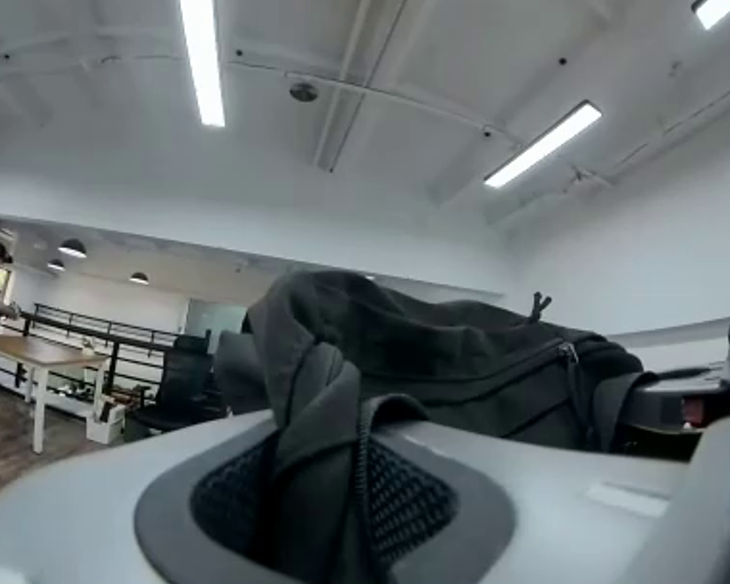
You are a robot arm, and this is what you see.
**camera to the point at column 229, row 189 distance pls**
3.05 metres.

**Distance to the point at column 175, row 289 exceeds distance to the point at column 496, row 39 by how much?**
3.02 metres.

**depth from camera for the point at column 158, row 120**
2.71 metres.

**For this image, determine the depth of the point at column 406, row 166.**
3.56 metres.

